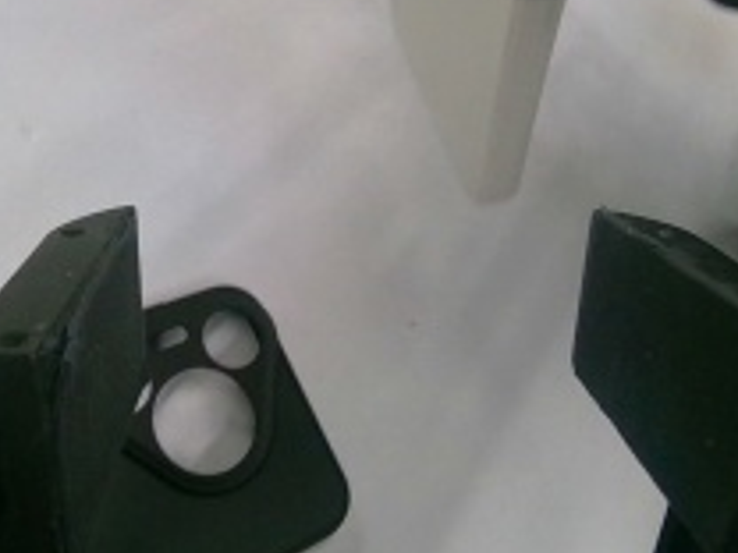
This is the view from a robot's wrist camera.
depth check: the black case at (x=221, y=469) vs point (x=604, y=317), which is farther
a) point (x=604, y=317)
b) the black case at (x=221, y=469)
Answer:
b) the black case at (x=221, y=469)
Distance of point (x=15, y=179) from the lens?
a) 9.9 cm
b) 21.8 cm
c) 14.7 cm
Answer:
b) 21.8 cm
Point (x=62, y=278) is how far from the camera?
a) 8.2 cm
b) 5.4 cm
Answer:
a) 8.2 cm
Give the depth of point (x=235, y=79) relative to the camera.
a) 42.1 cm
b) 11.5 cm
c) 27.4 cm
d) 17.8 cm
Answer:
c) 27.4 cm
